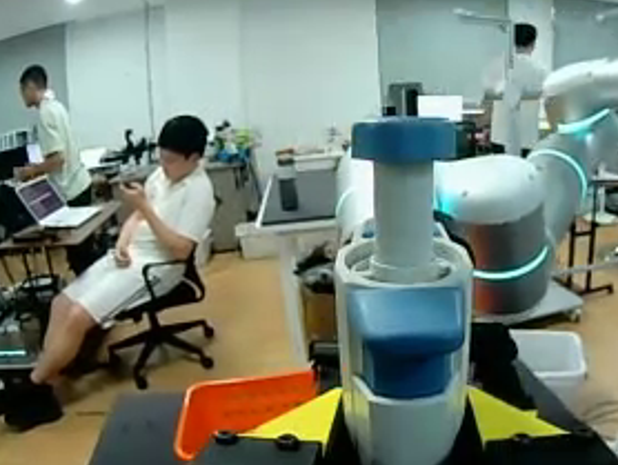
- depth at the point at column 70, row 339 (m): 1.87
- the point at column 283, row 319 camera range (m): 2.75
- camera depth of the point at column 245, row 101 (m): 5.06
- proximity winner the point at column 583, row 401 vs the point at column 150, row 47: point at column 583, row 401
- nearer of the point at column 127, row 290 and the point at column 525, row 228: point at column 525, row 228
